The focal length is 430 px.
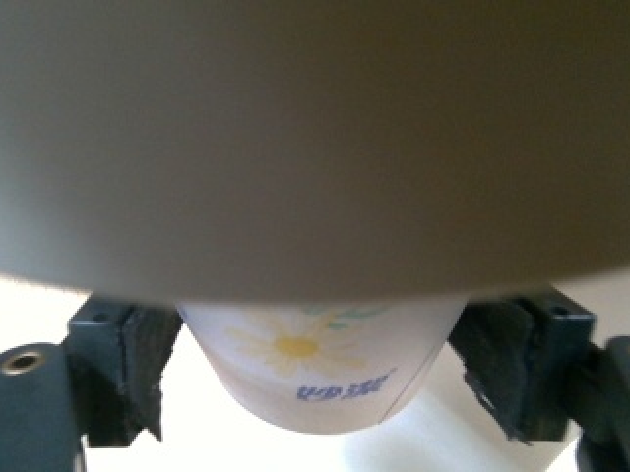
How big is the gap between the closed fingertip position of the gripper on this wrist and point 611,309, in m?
0.199

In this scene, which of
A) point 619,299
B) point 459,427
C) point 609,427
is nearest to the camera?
point 609,427

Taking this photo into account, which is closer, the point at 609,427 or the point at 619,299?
the point at 609,427

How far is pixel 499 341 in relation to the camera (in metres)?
0.080

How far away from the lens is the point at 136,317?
0.068 metres

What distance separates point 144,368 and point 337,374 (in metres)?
0.033

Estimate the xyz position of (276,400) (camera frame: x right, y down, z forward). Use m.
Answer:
(-0.007, 0.029, 0.076)

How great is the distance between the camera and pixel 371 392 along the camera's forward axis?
0.075m

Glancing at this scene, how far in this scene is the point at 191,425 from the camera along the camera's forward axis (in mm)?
181

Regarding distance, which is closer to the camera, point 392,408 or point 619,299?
point 392,408

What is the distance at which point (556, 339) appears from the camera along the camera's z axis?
7.1 centimetres

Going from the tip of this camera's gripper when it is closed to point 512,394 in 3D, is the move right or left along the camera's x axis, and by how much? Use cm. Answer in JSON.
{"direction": "right", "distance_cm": 3.6}

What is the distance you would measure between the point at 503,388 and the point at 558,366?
0.010m

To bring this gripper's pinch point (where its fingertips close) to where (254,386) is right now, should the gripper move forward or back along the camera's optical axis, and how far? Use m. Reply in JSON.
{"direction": "back", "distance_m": 0.038}

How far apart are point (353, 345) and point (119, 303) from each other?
3.9 centimetres

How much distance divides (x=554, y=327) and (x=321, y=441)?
129mm

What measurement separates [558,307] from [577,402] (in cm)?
1.4

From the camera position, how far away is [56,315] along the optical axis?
0.751ft

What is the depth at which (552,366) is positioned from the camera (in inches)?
2.83

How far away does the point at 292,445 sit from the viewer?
0.173m

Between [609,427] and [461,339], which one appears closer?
[609,427]

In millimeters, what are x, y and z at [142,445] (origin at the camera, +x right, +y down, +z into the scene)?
(-73, 90, 175)

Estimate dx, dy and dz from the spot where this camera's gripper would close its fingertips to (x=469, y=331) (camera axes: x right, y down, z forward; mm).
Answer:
(33, 13, -25)

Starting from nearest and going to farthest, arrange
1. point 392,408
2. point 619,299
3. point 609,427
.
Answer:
point 609,427
point 392,408
point 619,299

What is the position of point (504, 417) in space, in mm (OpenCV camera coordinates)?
(33, 31, 77)

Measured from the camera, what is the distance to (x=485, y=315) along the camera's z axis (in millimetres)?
83

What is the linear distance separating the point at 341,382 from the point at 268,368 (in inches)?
0.48
